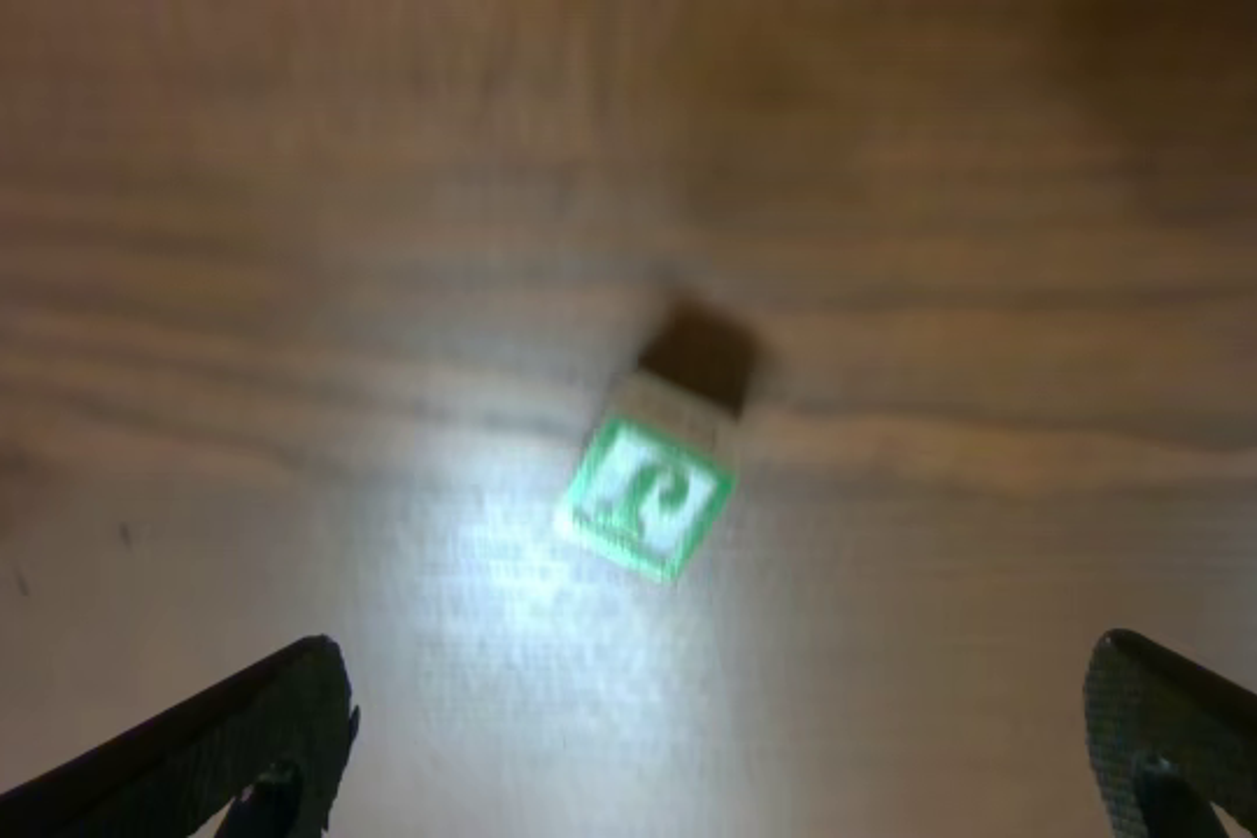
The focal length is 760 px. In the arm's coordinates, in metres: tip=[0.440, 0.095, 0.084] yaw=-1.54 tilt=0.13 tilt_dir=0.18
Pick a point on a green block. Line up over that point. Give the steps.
Green block: at (648, 492)
Where the gripper would land: (712, 495)
Offset right in the image ≈ -0.013 m
Offset up in the image ≈ 0.000 m
Image right, in the arm's axes = (cos(yaw), sin(yaw)) = (cos(-1.54), sin(-1.54)) = (0.031, -1.000)
Image up, in the arm's axes = (-sin(yaw), cos(yaw)) = (1.000, 0.031)
Move = offset right × image right + offset up × image up = -0.013 × (0.031, -1.000) + 0.000 × (1.000, 0.031) = (0.000, 0.013) m
Goal = tip + move = (0.440, 0.095) + (0.000, 0.013) = (0.440, 0.108) m
Distance to move = √(0.000² + 0.013²) = 0.013 m
Lined up before the move (within 0.02 m)? 0.013 < 0.02, so yes
